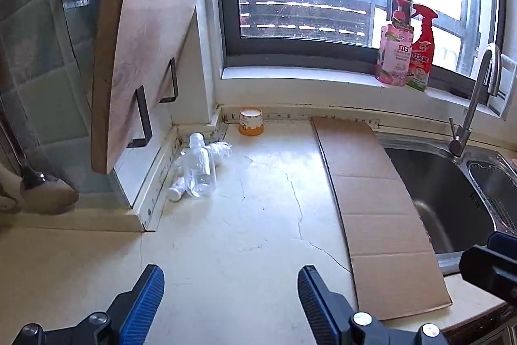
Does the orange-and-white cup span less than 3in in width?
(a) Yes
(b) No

(a)

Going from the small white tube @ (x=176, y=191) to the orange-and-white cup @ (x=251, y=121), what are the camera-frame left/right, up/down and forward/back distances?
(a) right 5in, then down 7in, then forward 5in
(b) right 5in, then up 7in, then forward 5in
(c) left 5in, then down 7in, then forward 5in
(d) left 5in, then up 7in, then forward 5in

(b)

